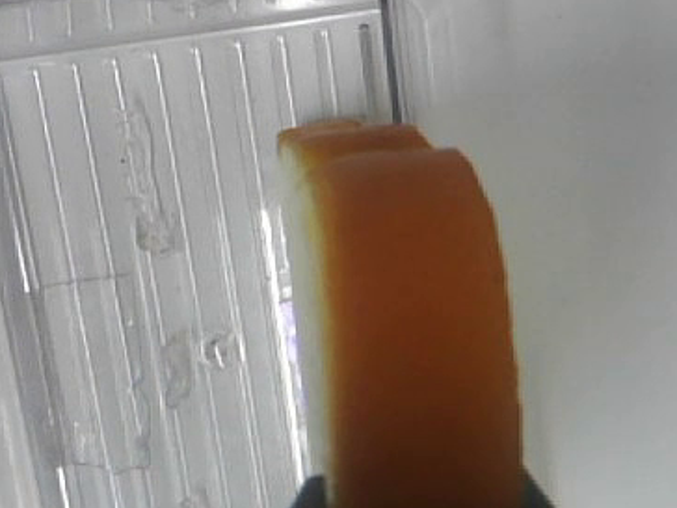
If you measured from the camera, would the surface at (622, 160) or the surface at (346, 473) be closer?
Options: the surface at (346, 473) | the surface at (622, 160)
the surface at (346, 473)
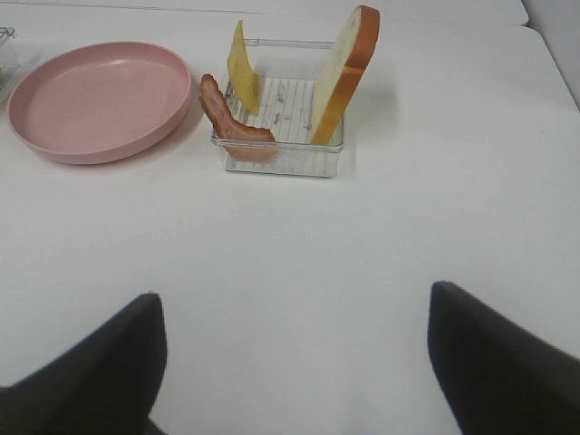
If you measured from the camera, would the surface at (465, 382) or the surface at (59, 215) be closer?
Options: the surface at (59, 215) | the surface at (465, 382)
the surface at (465, 382)
